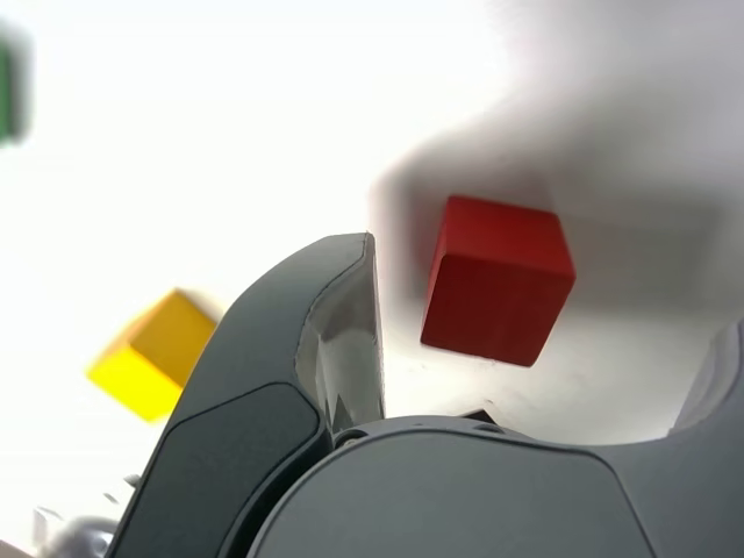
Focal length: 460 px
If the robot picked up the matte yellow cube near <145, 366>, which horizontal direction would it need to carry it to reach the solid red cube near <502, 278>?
right
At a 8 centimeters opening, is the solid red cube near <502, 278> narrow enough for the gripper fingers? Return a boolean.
true
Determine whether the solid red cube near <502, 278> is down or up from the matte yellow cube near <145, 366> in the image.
up
